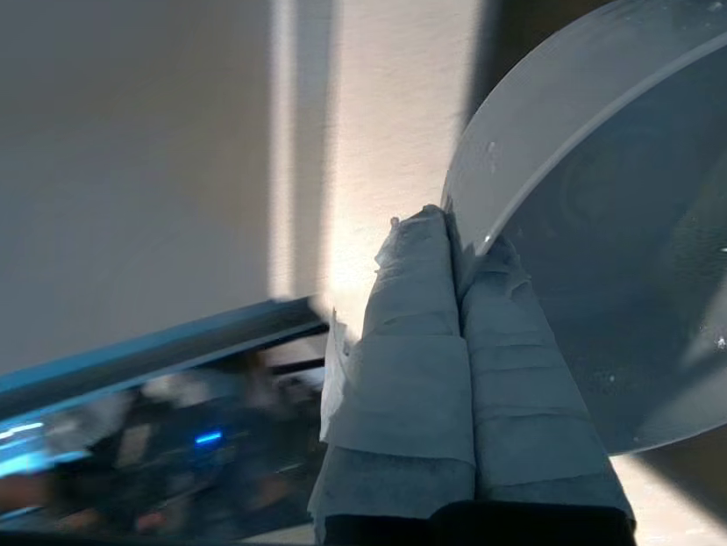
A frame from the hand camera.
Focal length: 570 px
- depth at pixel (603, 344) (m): 0.190
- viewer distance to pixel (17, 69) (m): 0.375
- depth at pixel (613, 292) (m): 0.192
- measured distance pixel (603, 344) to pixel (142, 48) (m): 0.375
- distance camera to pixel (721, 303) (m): 0.180
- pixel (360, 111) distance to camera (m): 0.425
